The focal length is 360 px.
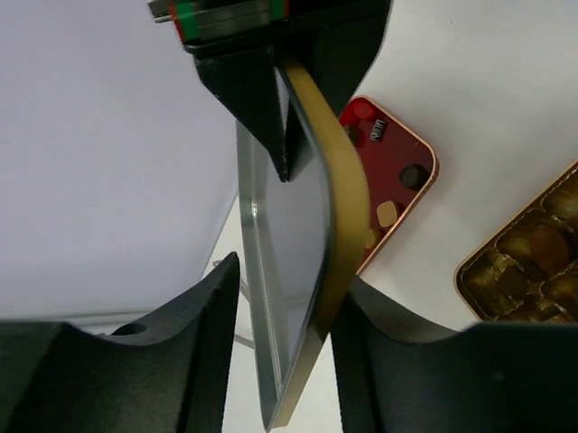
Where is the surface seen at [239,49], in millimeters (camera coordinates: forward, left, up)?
(99, 14, 47)

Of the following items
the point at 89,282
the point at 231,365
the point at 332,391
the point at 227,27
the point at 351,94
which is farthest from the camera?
the point at 89,282

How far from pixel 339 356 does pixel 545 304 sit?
0.23 m

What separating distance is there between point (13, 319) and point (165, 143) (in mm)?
474

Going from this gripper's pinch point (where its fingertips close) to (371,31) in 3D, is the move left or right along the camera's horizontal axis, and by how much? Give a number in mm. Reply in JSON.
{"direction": "right", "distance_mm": 28}

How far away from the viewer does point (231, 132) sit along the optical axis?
0.65m

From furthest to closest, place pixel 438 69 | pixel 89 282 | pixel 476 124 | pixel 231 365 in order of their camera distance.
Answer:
pixel 89 282 → pixel 231 365 → pixel 438 69 → pixel 476 124

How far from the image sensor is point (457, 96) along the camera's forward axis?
0.35m

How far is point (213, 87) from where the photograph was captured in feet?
0.35

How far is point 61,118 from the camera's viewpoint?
51.4 cm

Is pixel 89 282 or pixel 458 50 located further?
pixel 89 282

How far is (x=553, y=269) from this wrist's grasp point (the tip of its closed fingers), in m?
0.23

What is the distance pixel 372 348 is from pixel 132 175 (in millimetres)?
632

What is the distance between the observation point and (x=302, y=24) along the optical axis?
3.86 inches

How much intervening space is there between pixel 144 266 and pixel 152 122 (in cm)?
32.9

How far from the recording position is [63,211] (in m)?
0.60

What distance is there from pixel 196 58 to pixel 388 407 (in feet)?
0.32

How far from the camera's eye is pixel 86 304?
2.466 feet

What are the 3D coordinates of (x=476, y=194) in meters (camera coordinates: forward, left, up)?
(0.333, -0.176, 0.023)

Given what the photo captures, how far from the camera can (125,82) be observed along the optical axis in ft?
1.72

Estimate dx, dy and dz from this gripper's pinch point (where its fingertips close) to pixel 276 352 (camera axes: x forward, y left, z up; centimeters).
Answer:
(7.5, 0.5, -6.7)

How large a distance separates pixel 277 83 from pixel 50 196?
601 millimetres

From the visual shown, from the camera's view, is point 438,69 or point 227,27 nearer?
point 227,27

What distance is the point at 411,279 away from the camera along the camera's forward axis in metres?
0.38

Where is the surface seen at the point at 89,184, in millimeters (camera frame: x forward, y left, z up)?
(594, 337, 57)

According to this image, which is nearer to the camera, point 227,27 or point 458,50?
point 227,27

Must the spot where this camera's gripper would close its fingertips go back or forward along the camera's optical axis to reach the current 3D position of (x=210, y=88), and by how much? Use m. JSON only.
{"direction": "back", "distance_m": 0.042}
